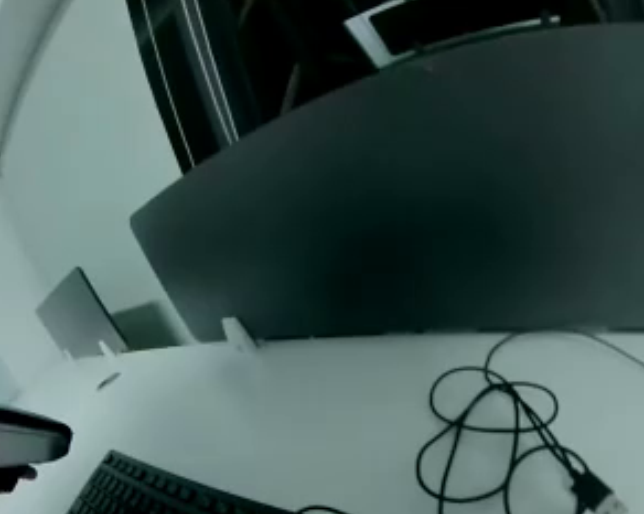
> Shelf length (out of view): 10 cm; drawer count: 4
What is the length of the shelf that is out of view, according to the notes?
10 cm
> Estimate how far the spot at column 217, row 316 lies from the spot at column 506, row 243 in the physical scene. In cm, please. Just the number.
42.9
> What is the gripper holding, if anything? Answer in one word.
Nothing
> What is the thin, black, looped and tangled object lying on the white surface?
It is a cable.
> How far does the keyboard @ column 166, row 510 sit from the spot at column 237, row 259 (cm)? Just the number.
30.1
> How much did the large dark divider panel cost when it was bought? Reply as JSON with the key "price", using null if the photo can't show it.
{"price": null}
> Depth to the spot at column 506, row 243, please. In cm, please. Just the number.
26.0
> How far is the spot at column 159, row 354 located from the spot at column 625, row 155 (cm)? Just the number.
82.0
